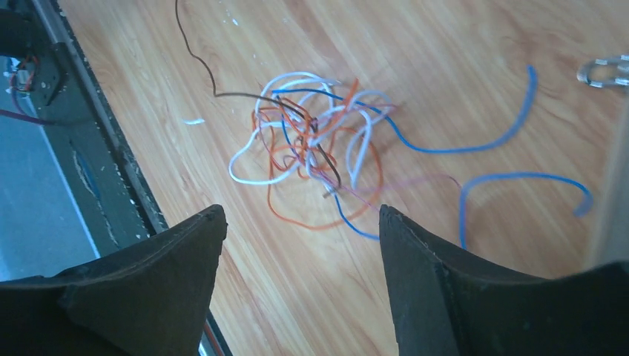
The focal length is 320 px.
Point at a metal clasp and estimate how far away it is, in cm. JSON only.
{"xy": [604, 62], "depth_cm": 16.6}
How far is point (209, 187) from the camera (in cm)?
32.6
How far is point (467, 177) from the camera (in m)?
0.207
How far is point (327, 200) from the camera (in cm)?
26.0
